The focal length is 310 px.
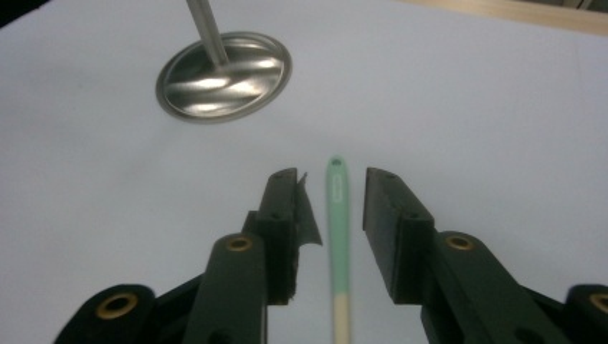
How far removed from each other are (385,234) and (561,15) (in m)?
0.464

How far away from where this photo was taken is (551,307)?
0.198ft

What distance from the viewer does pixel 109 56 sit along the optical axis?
0.382 meters

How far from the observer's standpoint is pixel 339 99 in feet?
1.003

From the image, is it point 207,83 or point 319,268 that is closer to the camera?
point 319,268

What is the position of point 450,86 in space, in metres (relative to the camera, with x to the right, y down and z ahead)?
(0.143, -0.082, 0.300)

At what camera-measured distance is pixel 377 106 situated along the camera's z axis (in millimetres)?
295

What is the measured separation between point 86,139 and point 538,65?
0.454 metres

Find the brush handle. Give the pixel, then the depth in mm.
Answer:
(337,231), 225 mm

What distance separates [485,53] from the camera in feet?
1.055

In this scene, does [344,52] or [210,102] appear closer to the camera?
[210,102]

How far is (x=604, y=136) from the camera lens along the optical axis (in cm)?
25.2

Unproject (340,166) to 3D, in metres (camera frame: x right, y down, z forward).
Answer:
(0.030, -0.004, 0.254)

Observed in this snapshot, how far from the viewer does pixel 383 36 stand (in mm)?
353

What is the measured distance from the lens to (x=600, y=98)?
0.274 m

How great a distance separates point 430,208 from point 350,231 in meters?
0.063

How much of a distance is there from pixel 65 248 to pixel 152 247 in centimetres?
7.4

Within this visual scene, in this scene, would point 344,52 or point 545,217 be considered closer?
point 545,217
